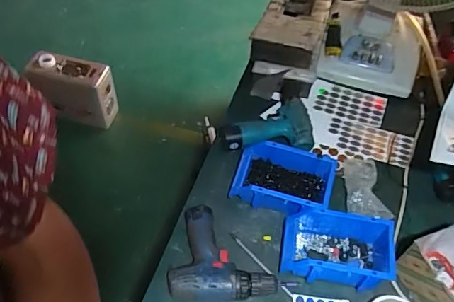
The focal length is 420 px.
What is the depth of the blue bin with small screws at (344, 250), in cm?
74.7
